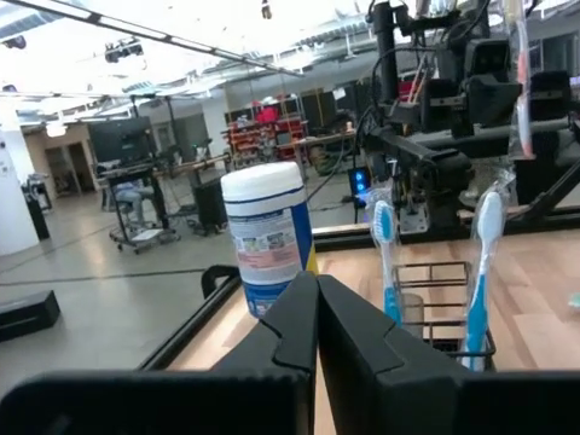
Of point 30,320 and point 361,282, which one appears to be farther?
point 30,320

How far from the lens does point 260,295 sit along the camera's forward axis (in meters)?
0.51

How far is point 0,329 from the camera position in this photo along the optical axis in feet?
7.89

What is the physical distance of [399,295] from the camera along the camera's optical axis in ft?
0.95

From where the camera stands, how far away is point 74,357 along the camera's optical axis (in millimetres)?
2034

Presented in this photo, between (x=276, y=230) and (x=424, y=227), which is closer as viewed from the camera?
(x=276, y=230)

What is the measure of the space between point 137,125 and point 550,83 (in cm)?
358.2

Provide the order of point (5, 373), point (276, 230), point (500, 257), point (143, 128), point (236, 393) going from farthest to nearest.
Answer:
1. point (143, 128)
2. point (5, 373)
3. point (500, 257)
4. point (276, 230)
5. point (236, 393)

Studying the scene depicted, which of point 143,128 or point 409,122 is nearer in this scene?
point 409,122

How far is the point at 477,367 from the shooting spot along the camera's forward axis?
0.27 metres

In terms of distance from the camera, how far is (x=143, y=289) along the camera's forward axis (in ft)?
9.12

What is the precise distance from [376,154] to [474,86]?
36.2 centimetres

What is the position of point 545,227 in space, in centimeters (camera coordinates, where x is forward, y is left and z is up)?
(66.6, -43.1, -1.7)

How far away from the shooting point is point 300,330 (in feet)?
0.23

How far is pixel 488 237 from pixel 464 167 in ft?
1.60

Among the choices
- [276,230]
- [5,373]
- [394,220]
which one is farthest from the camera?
[5,373]

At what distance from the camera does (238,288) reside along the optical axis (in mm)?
671

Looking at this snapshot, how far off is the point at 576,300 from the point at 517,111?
0.23 meters

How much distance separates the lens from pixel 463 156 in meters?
0.71

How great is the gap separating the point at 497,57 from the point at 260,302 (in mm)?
457

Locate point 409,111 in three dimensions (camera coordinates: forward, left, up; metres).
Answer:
(0.736, -0.221, 0.197)

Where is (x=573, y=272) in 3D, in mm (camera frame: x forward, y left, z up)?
(521, -374, -73)

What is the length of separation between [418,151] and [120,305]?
2.43 metres
